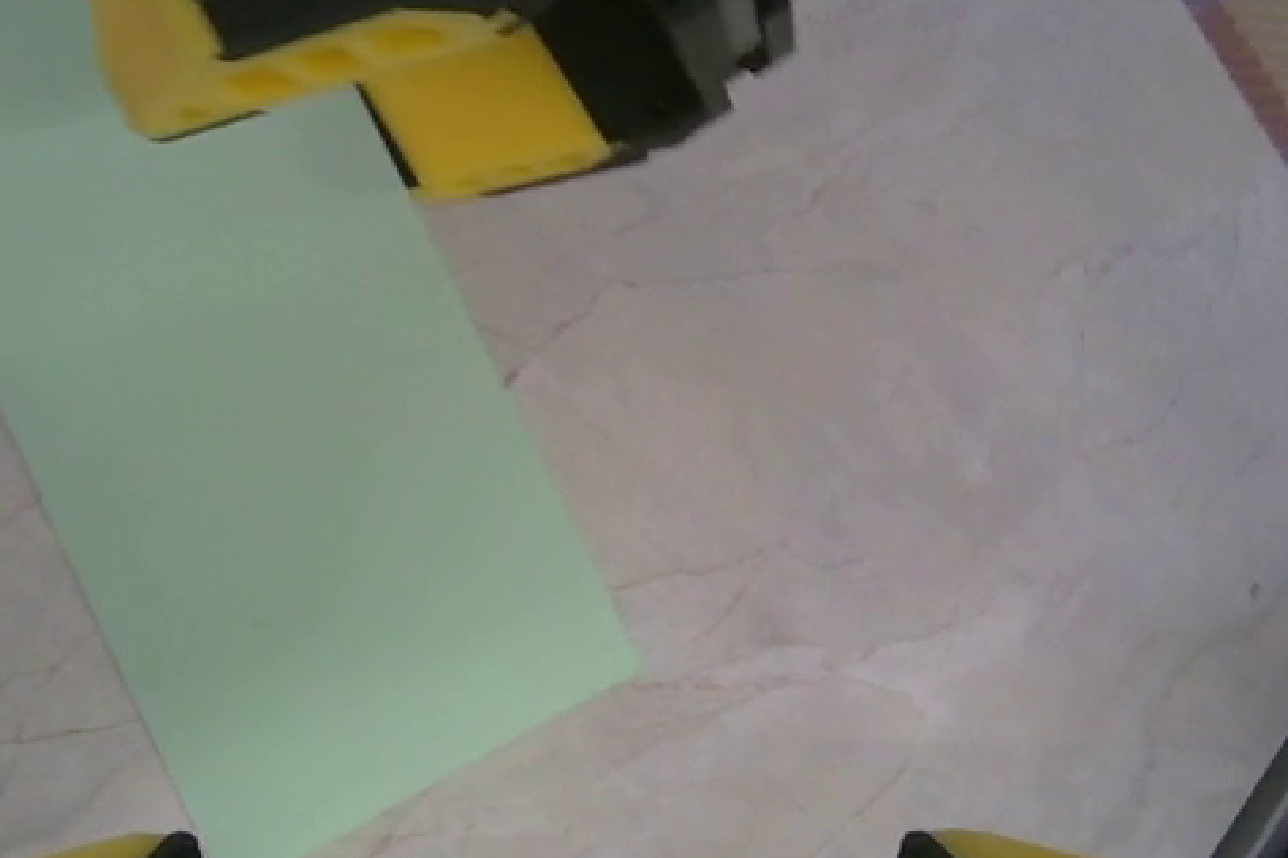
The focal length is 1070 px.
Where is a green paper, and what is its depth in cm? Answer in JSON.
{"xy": [302, 506], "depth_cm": 23.6}
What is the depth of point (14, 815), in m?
0.193
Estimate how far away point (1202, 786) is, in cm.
34.5
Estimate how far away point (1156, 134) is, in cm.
46.0
